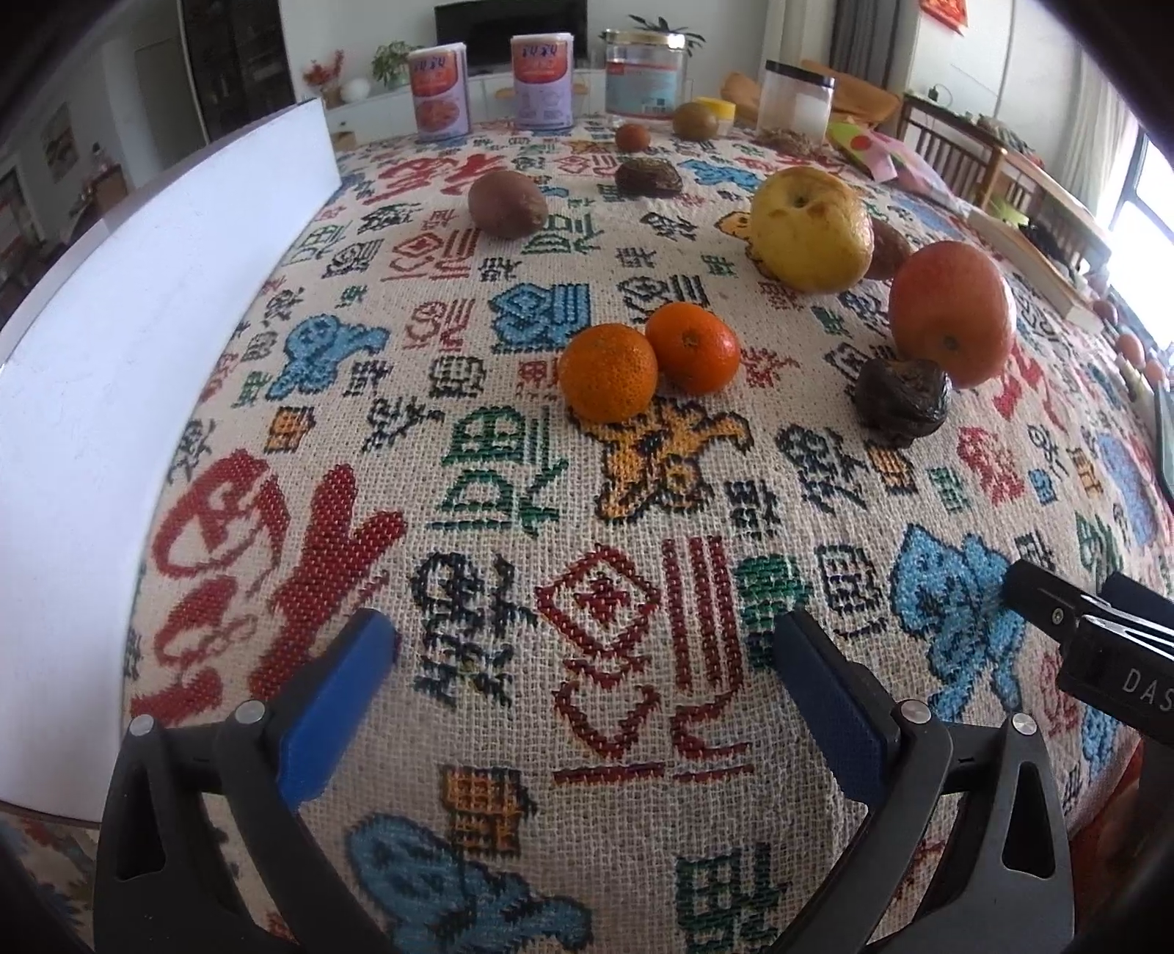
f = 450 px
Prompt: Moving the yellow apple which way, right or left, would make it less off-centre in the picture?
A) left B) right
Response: A

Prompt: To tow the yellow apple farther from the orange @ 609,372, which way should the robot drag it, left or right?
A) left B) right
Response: B

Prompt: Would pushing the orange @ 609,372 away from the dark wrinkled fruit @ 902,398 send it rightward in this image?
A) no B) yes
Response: A

